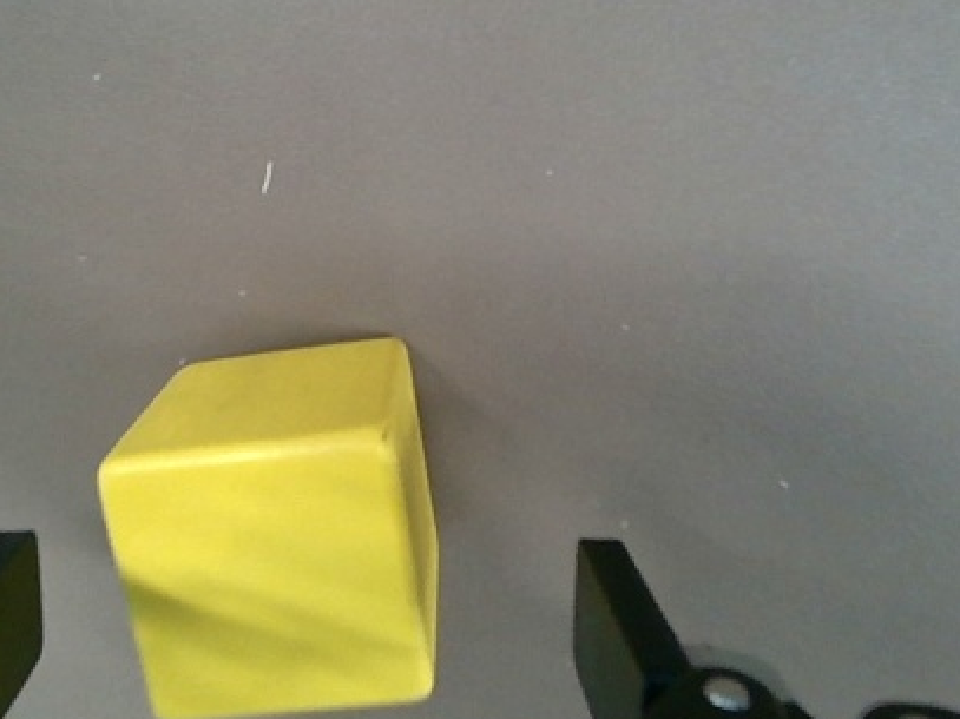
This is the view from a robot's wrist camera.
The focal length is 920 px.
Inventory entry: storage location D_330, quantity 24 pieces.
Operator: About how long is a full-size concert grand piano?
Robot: About 2.7 metres (9 feet).
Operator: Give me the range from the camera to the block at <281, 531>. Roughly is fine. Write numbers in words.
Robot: fourteen centimetres
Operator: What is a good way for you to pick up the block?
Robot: Centre your fingers around it, close them evenly on opposite sides, and then lift it straight up.
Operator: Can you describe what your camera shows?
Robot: A yellow block with rounded edges sits on a plain grey surface, in the lower left part of the view. Dark gripper fingers are visible at the left edge and to the right of the block, and a few tiny pale bits are scattered on the surface.
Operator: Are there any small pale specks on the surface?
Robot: Yes, a few.
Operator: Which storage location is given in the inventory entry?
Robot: The storage location given is D_330.
